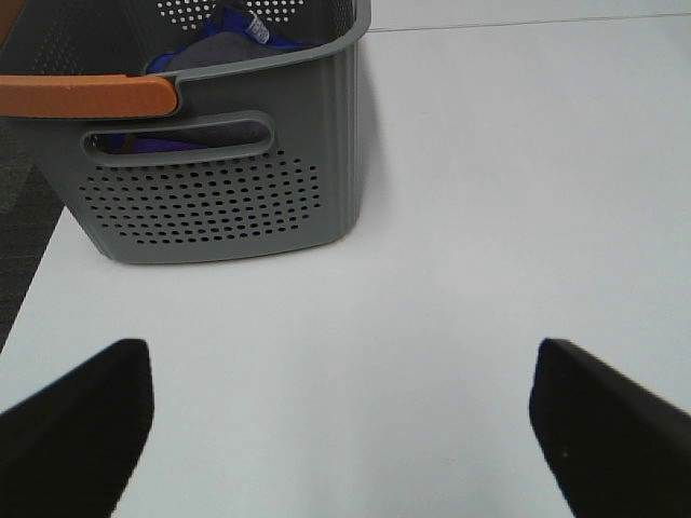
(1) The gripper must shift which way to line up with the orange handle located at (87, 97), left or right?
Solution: Left
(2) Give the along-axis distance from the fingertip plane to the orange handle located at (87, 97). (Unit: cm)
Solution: 20 centimeters
